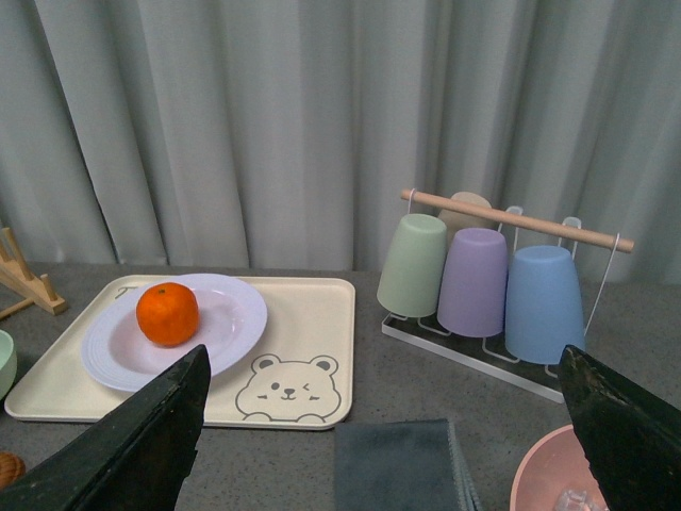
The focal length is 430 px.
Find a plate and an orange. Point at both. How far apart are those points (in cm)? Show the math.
Plate: at (119, 357), depth ≈ 50.2 cm
Orange: at (166, 311), depth ≈ 50.8 cm
Offset in the image plane ≈ 7.6 cm
Depth offset = 50.8 − 50.2 = 0.6 cm
Straight-line distance = √(offset in the image plane² + depth offset²) = √(7.6² + 0.6²) = 7.6 cm
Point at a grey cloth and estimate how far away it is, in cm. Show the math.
Location: (394, 465)
Opposite edges: (335, 465), (465, 465)
Size in pixels = 465 − 335 = 130 px
True size ≈ 11.9 cm
Depth = focal length × true size / size in pixels = 430 × 11.9 / 130 = 39.4 cm
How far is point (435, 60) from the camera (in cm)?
56.5
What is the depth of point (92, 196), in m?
0.671
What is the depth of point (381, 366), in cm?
51.2
